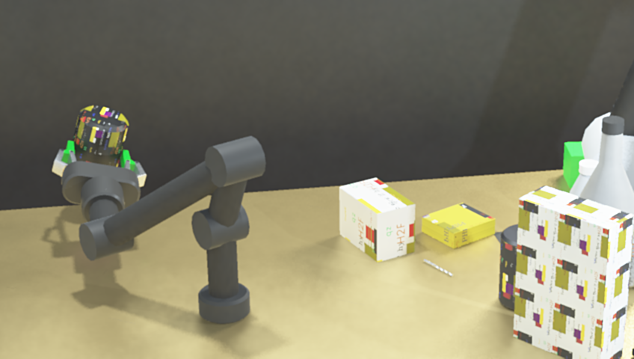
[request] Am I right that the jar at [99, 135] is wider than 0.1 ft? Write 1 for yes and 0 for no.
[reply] 1
